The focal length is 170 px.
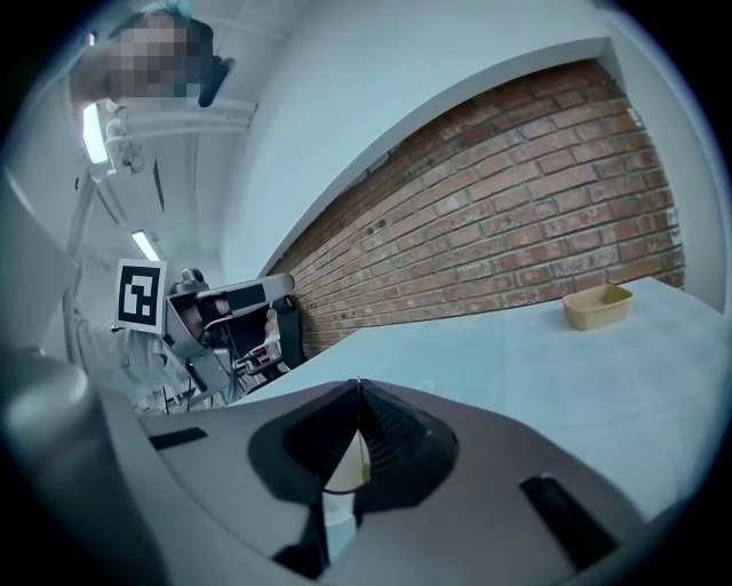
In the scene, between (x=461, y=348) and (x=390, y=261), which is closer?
(x=461, y=348)

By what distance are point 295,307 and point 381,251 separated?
93.4 centimetres

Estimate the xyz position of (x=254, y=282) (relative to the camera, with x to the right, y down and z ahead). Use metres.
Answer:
(-0.114, -0.012, 0.161)

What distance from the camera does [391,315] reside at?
0.789m

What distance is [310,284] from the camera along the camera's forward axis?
1181 mm

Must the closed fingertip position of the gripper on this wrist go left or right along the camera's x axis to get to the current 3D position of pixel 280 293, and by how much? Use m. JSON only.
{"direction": "left", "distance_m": 0.087}

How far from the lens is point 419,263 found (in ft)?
2.081

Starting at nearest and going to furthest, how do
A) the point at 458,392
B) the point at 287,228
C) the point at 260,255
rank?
the point at 458,392, the point at 287,228, the point at 260,255

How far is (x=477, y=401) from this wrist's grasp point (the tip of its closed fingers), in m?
0.257

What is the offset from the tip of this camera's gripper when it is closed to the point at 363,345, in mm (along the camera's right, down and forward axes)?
(2, 152, 569)

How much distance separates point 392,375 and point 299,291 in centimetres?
112.5

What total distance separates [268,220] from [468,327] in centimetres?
133.5

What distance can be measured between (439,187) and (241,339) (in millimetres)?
662

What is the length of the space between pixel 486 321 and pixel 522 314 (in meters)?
0.109

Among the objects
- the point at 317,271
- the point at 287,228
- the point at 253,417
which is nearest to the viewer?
the point at 253,417

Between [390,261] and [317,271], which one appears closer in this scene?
[390,261]

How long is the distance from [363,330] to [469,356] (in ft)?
1.933

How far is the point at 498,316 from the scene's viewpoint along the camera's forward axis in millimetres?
456

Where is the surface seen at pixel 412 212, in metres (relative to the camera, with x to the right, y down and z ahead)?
(0.177, -0.303, 0.592)

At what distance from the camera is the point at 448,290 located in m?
0.586

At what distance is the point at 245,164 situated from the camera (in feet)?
3.942

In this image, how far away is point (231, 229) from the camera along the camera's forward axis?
191.2 cm

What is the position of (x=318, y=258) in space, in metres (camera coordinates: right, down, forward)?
(-0.284, -0.223, 1.038)

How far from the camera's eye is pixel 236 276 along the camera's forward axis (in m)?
2.247

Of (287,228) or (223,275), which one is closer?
(287,228)

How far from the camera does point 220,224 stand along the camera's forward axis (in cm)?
252.0

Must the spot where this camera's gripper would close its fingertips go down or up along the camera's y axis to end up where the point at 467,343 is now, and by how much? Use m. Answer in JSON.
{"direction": "down", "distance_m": 0.076}
